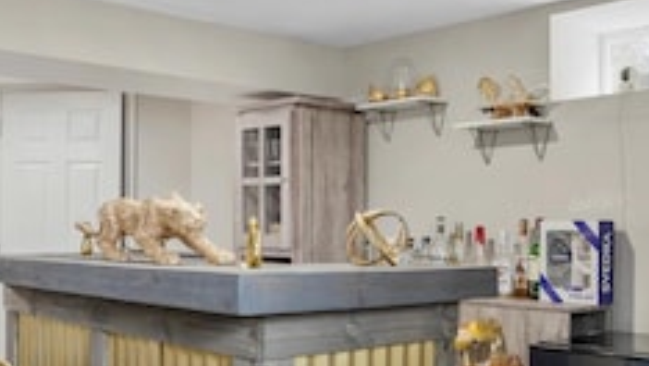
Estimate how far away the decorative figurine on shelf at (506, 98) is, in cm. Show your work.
Opposite edges: (478, 97), (545, 95)
Real size ≈ 31.4 cm
Size in the image = √((545 - 478)² + (97 - 95)²) = 67 px
Focal length ≈ 850 px
Distance = focal length × real size / size in the image = 850 × 31.4 / 67 = 398.4 cm
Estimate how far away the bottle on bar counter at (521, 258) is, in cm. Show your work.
Opposite edges: (522, 217), (521, 298)
Real size ≈ 37.7 cm
Size in the image = √((522 - 521)² + (298 - 217)²) = 81 px
Distance = focal length × real size / size in the image = 850 × 37.7 / 81 = 395.6 cm
